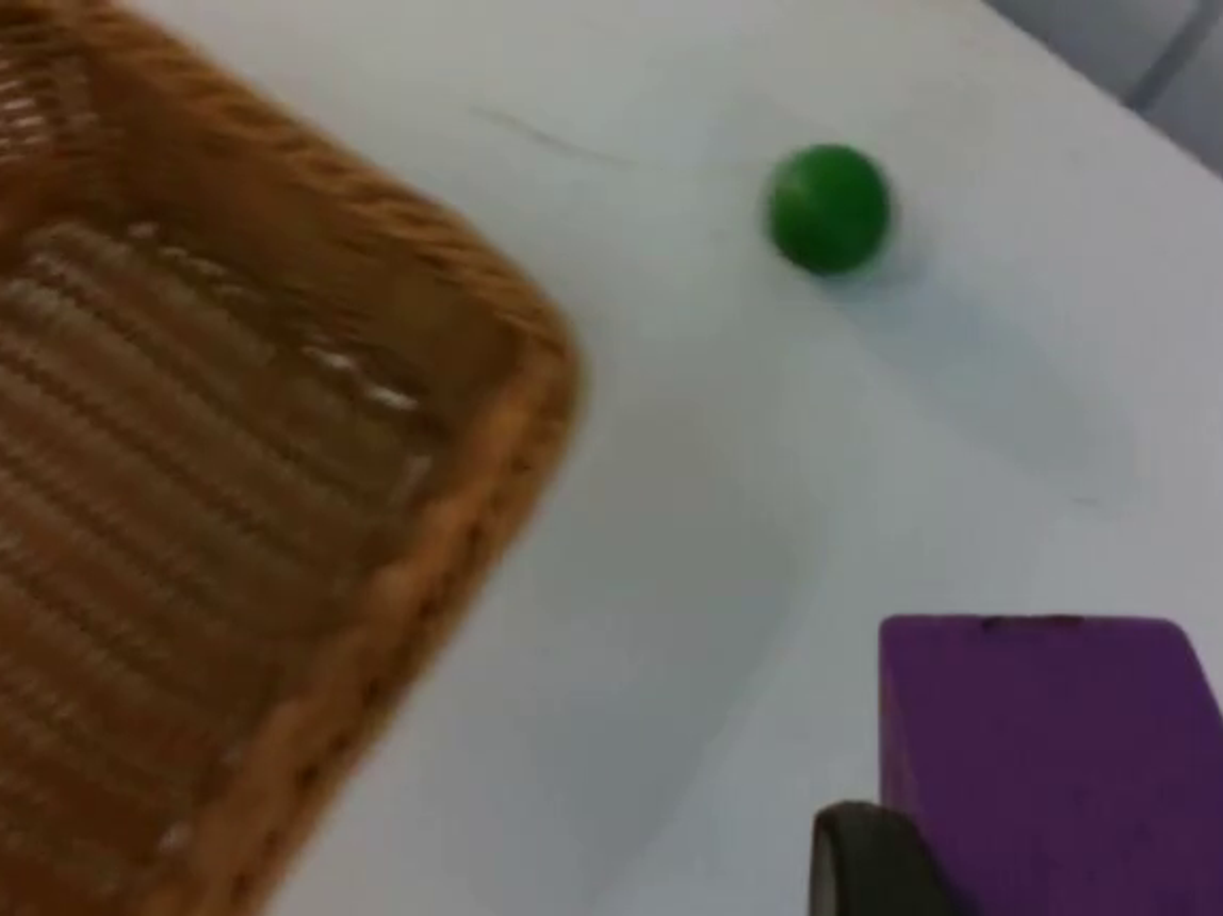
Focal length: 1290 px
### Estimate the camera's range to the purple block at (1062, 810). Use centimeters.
It's about 10.9 cm away.

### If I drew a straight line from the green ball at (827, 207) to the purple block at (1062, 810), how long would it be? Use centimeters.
The distance is about 36.4 cm.

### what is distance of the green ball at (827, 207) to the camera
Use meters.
Around 0.443 m.

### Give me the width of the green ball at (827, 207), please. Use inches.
1.6 in, roughly.

